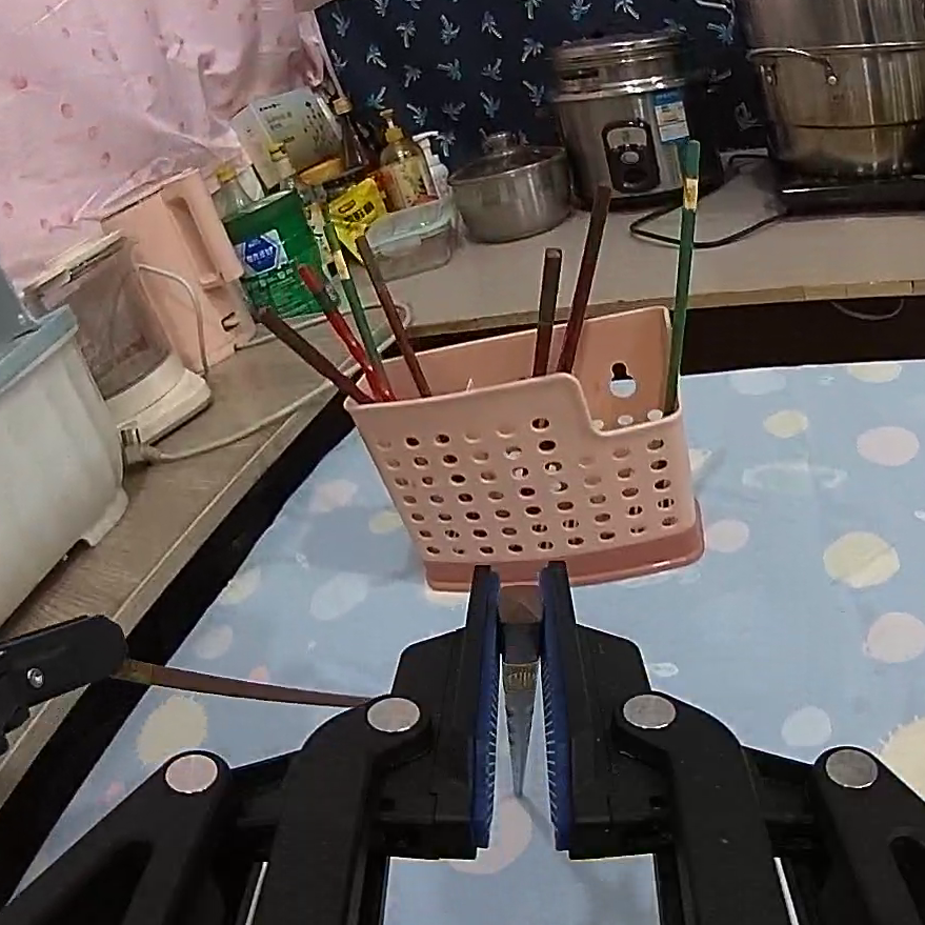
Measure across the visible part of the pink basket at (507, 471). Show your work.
Real span ≈ 17.8 cm
Opposite edges: (387, 489), (684, 433)
Span in pixels = √((684 − 387)² + (489 − 433)²) = 302 px
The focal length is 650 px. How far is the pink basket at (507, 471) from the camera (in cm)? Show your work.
Depth = focal length × real span ÷ span in pixels = 650 × 17.8 ÷ 302 = 38.3 cm
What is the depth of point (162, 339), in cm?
68.0
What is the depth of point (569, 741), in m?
0.08
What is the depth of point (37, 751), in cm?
30.3
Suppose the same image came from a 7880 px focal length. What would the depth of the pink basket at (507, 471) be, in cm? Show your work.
Depth = focal length × real span ÷ span in pixels = 7880 × 17.8 ÷ 302 = 464.5 cm
